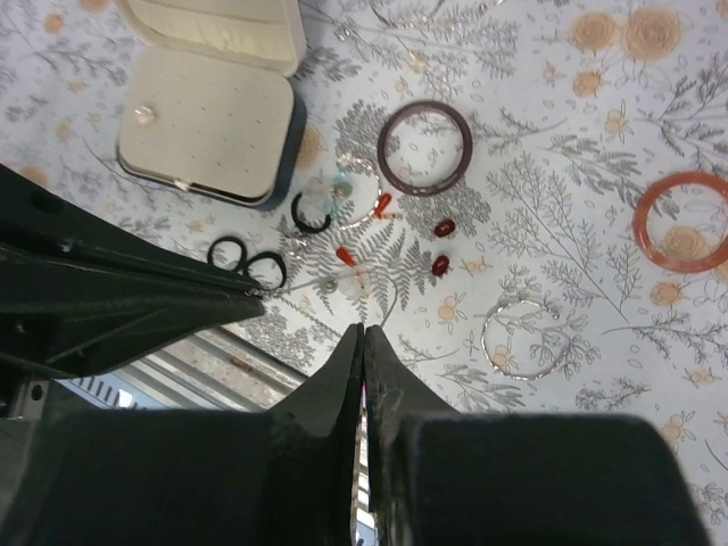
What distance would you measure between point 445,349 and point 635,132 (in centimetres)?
22.5

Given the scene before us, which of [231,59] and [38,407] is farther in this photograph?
[231,59]

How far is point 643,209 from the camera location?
1.100 ft

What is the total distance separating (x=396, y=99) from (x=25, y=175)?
38.8 centimetres

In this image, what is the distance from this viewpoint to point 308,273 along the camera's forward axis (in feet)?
1.301

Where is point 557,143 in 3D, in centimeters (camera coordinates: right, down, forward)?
(15.0, -10.6, 34.9)

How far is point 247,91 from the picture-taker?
36.3 cm

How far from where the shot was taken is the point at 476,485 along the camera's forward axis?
3.1 cm

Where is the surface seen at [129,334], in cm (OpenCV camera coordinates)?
(-9.7, 2.3, 18.0)

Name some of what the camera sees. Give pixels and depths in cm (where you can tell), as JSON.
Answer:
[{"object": "orange-red bangle", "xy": [639, 222]}, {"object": "thin silver hoop", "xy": [518, 338]}, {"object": "dark bangle", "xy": [385, 148]}, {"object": "open navy case", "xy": [211, 102], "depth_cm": 37.0}]

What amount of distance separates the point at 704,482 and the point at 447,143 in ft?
1.090

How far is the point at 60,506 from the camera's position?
3.0cm

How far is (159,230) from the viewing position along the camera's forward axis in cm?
42.5

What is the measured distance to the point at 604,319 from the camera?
0.348 metres

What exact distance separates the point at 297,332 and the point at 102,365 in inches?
8.94

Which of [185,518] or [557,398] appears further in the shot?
[557,398]

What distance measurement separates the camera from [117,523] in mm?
30

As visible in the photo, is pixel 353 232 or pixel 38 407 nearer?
pixel 38 407
